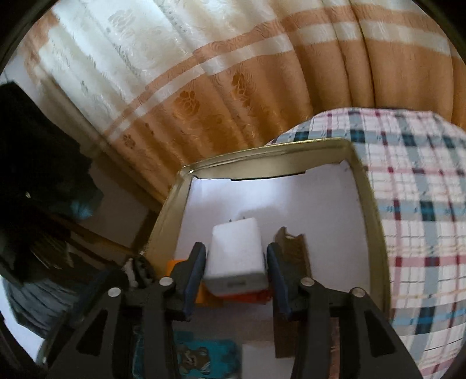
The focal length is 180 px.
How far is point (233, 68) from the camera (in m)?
0.29
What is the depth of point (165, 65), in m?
0.34
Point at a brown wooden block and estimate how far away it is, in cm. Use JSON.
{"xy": [294, 254], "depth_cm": 14.3}
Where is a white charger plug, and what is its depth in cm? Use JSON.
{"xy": [236, 256], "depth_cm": 10.5}
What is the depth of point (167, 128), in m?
0.53
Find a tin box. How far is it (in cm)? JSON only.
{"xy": [167, 213], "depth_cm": 19.0}
